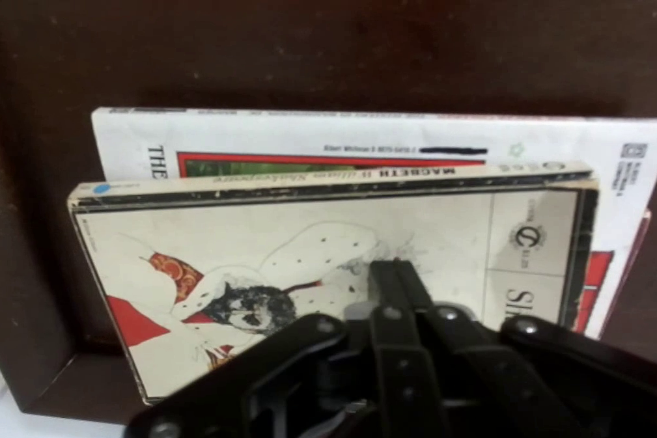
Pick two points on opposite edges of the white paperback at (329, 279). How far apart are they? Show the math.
Actual size ≈ 17.4 cm
Opposite edges: (101, 293), (586, 265)
Size in the image = √((586 − 101)² + (293 − 265)²) = 486 px
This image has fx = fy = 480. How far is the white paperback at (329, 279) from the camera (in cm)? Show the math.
Depth = focal length × actual size ÷ size in the image = 480 × 17.4 ÷ 486 = 17.2 cm
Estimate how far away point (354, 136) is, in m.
0.160
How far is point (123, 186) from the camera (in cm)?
16.5
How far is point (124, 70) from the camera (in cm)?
18.5
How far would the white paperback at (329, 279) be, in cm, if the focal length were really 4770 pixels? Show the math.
Depth = focal length × actual size ÷ size in the image = 4770 × 17.4 ÷ 486 = 170.8 cm
